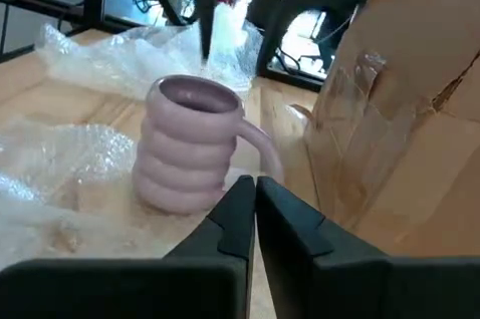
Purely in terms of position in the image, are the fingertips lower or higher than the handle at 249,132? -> lower
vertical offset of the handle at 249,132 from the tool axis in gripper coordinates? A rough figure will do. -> 3 cm down
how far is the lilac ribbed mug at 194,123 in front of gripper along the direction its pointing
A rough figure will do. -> ~13 cm
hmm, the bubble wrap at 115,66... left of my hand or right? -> left
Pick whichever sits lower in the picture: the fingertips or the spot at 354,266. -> the spot at 354,266
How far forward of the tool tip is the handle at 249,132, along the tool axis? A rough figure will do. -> ~15 cm
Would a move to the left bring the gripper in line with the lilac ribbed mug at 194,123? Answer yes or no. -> yes
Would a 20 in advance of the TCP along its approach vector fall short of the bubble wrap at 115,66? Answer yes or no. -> no
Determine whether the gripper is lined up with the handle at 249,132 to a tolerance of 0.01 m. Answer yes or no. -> no
